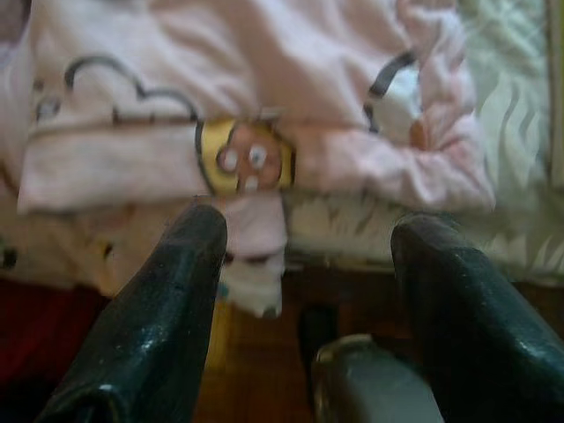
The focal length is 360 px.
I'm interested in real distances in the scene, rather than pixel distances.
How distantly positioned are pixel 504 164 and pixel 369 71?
12.5 cm

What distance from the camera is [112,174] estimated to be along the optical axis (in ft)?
0.623

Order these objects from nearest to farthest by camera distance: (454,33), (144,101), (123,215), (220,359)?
(144,101)
(123,215)
(454,33)
(220,359)

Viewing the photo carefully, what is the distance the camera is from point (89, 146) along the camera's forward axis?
18.4 cm

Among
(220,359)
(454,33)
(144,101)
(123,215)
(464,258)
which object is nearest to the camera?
(464,258)

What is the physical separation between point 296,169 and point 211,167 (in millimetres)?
61

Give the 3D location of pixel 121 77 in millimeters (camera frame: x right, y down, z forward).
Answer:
(-86, -71, 187)

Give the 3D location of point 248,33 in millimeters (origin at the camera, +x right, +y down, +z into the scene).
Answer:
(-21, -106, 211)

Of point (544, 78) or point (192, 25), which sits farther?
point (544, 78)

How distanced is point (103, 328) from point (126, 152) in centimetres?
15.3

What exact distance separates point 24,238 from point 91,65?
165 millimetres

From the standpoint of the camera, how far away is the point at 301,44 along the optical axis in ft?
0.717

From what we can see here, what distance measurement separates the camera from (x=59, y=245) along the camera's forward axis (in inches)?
10.34

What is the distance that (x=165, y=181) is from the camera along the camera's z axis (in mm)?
204

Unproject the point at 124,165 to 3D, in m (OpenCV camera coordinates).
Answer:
(-0.086, -0.025, 0.192)

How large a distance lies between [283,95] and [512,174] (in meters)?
0.181

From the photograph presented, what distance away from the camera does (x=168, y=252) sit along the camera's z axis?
0.071 meters

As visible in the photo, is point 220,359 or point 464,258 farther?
point 220,359

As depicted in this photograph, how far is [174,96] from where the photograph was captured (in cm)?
19.9

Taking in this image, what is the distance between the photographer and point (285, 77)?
0.219 metres

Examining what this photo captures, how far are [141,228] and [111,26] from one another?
11.6cm

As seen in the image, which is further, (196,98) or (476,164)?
(476,164)

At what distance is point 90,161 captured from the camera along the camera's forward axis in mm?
185
